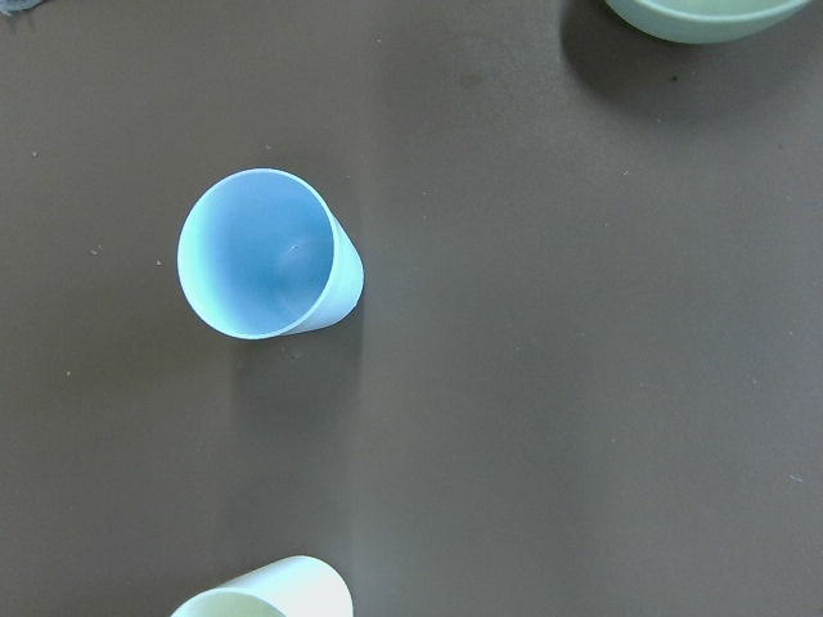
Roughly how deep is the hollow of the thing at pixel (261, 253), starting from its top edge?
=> ~3 in
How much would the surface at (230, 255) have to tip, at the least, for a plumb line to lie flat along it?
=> ~5°
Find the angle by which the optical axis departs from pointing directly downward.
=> ~12°
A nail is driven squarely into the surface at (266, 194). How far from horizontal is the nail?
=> ~8°
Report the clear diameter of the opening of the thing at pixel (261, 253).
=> ~3 in
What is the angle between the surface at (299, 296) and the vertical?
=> ~88°
